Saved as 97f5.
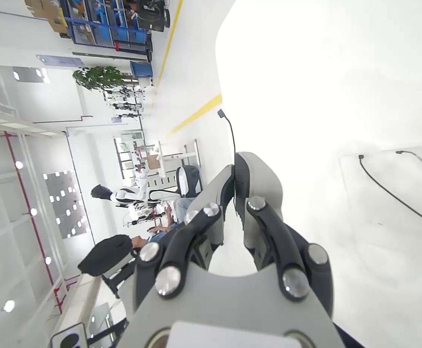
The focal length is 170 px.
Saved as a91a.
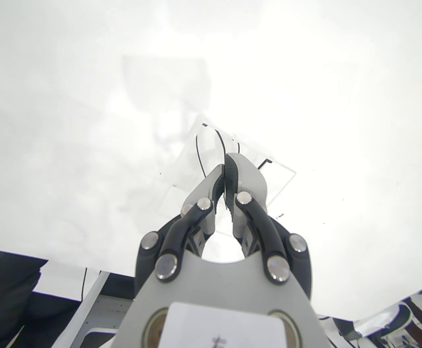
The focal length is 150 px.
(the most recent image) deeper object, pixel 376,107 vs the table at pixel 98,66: pixel 376,107
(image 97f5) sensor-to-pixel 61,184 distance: 5.93 m
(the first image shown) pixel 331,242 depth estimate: 0.23 m
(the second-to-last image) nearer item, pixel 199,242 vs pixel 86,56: pixel 199,242
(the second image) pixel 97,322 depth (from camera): 0.46 m
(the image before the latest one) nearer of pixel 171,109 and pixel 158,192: pixel 158,192
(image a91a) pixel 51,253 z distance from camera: 0.19 m
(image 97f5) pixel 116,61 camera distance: 4.49 m
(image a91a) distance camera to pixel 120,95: 0.13 m
